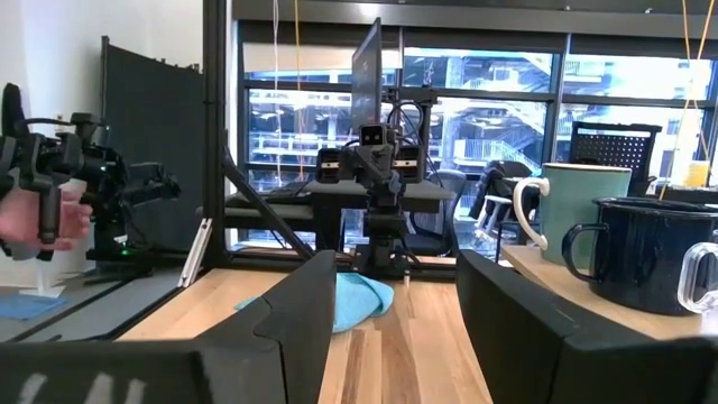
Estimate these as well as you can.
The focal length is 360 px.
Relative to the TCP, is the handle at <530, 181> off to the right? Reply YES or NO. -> YES
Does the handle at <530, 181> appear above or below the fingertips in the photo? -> above
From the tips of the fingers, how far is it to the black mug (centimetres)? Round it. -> 30cm
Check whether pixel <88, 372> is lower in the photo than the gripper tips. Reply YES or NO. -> YES
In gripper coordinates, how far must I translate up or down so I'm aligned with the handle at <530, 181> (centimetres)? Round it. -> 8cm down
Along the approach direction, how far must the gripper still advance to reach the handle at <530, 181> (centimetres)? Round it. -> 33cm
